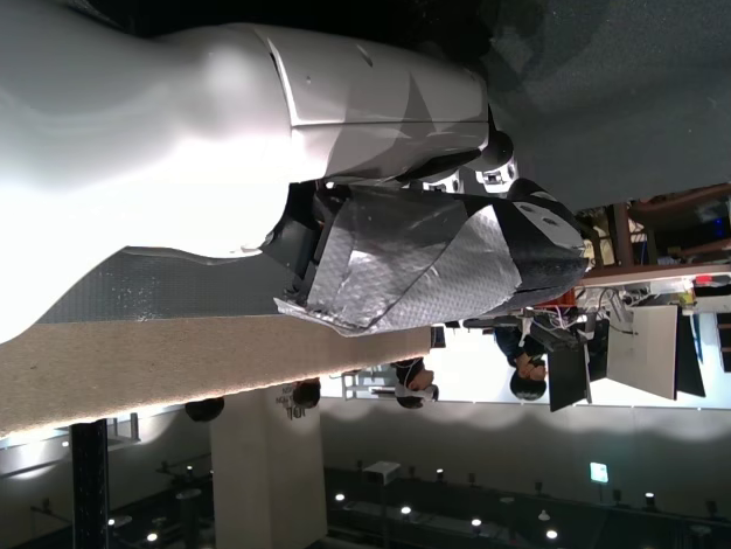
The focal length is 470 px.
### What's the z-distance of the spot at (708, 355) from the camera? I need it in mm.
Estimated at 2690 millimetres.

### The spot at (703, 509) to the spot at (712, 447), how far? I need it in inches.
It's about 13.4 inches.

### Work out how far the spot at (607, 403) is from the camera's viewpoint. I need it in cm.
Roughly 296.3 centimetres.

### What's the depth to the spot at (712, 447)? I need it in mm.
That's 2603 millimetres.

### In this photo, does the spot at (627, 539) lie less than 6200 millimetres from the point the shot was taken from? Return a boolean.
True

